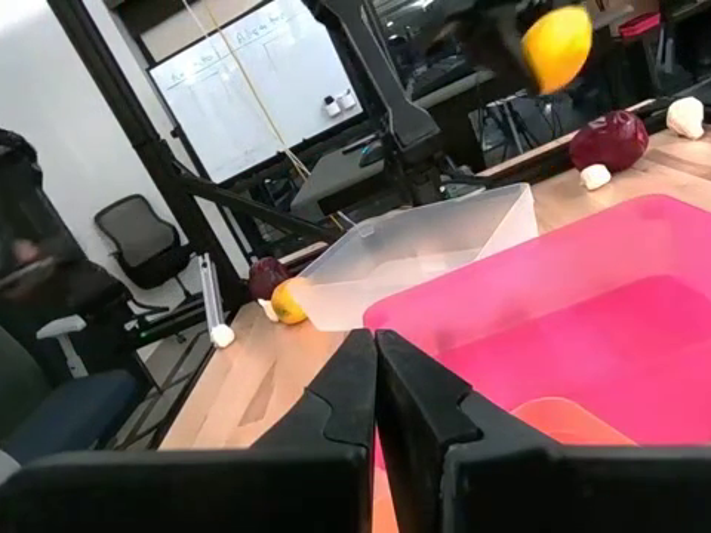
Input: What's the distance from the claw tips to the yellow lemon located at 557,37? Measure in cm.
Output: 37.5 centimetres.
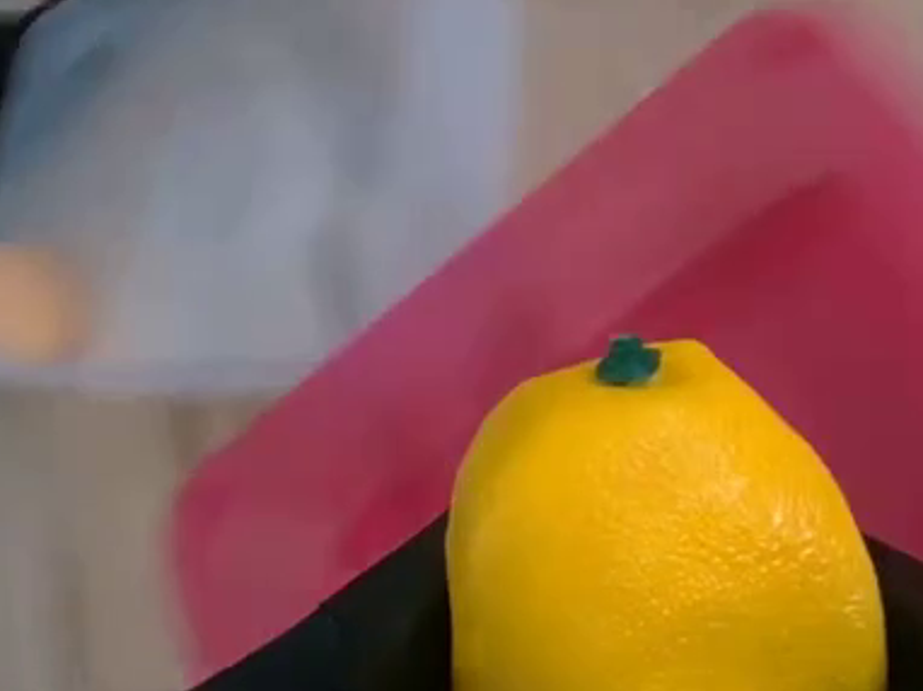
Input: What's the distance from the claw tips to the lemon located at 670,668? Measure in cm.
Output: 4.2 centimetres.
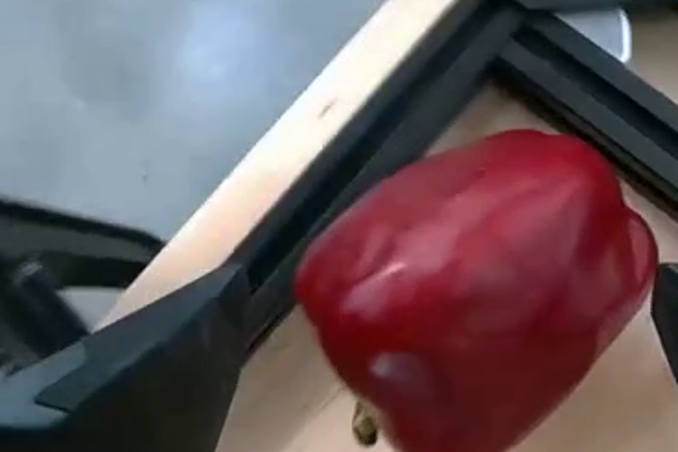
Input: What's the distance from the claw tips to the red fruit located at 476,277? Measure in cm.
Output: 1.0 centimetres.
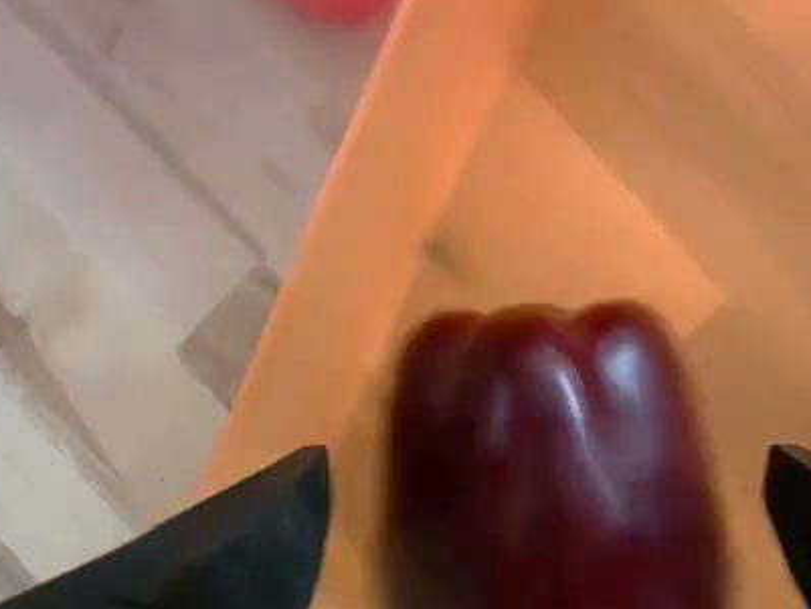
Input: What's the distance from the claw tips to the red fruit located at 575,504? Measure in cm.
Output: 2.2 centimetres.
